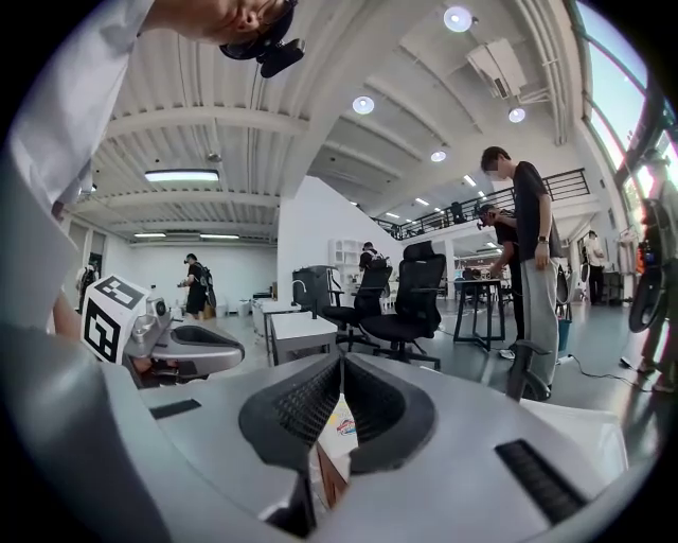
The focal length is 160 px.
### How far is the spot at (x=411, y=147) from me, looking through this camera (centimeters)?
501.4

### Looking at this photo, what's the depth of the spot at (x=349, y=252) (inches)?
164.0

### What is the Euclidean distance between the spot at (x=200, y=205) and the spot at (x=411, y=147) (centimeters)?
721.5

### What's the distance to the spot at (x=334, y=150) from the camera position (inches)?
196.0

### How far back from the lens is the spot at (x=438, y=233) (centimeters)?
554.4

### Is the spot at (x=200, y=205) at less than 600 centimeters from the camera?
yep

